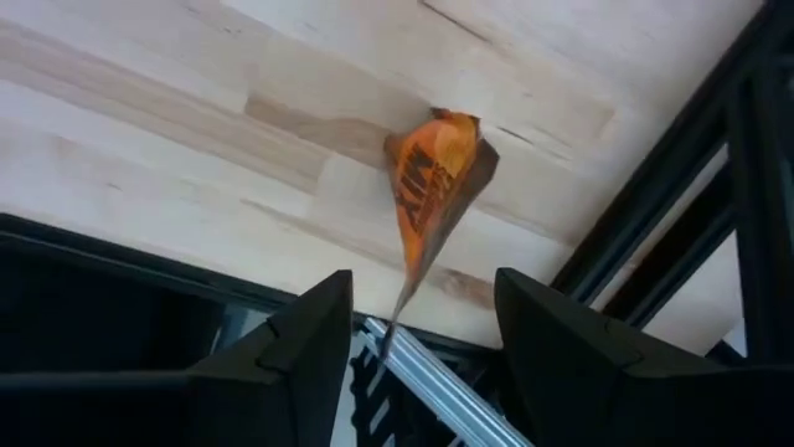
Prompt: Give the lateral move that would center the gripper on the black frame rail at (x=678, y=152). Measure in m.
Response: 0.150 right

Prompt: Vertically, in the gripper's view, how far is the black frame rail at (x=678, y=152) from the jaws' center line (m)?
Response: 0.013 up

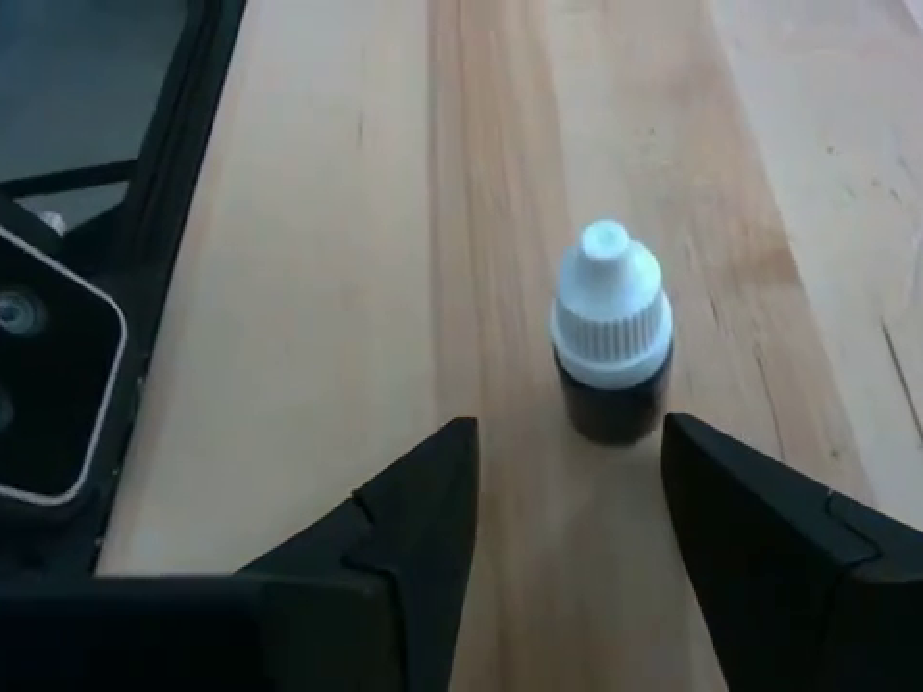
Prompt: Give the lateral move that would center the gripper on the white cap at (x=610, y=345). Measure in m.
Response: 0.001 right

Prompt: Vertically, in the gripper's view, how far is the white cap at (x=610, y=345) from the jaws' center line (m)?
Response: 0.026 up

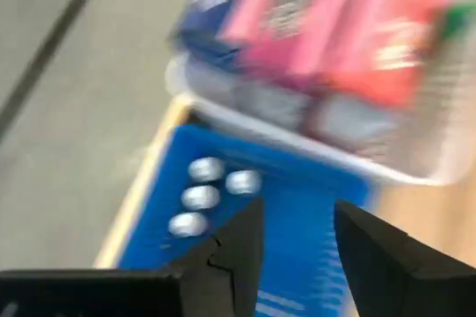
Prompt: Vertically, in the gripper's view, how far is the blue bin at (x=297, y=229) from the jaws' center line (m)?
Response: 0.082 down

